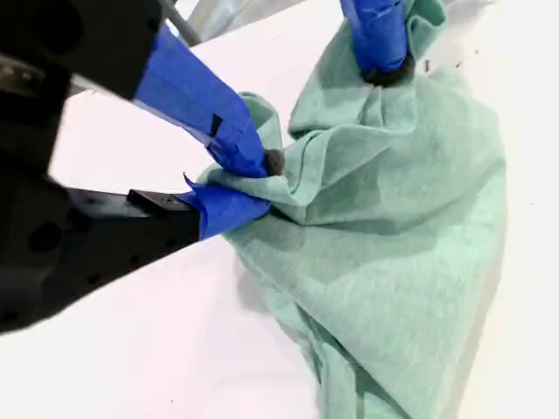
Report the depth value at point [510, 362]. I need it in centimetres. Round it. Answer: About 15 cm.
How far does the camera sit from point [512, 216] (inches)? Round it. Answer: 7 in from the camera.
